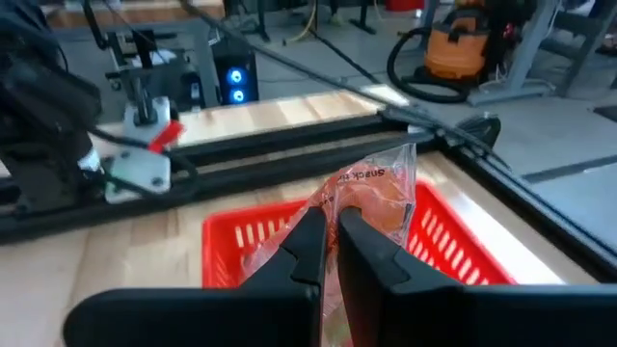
- Is it the red bin at (453, 245) or the surface at (247, 192) that's closer to the camera?
= red bin at (453, 245)
- quick check: the surface at (342, 253) or the surface at (147, 232) closer to cam?
= surface at (342, 253)
- The surface at (110, 177) nearer to the lens than the surface at (498, 271)? Answer yes or no.
= No
- how far apart the red bin at (453, 245) and the surface at (110, 177)
Give it in millimetres. Leave out the unit.
= 265
- I'd like the distance from the camera to the surface at (541, 264). Give it in millimetres. Leave out the unit.
= 231
- How far back from the lens is the surface at (614, 194)? Give it in millimetres. Leave out the unit.
= 1537
- Judging from the image, how far is the surface at (247, 192) from the surface at (147, 232)? Give it in millimetres. Leave out the unit.
= 89
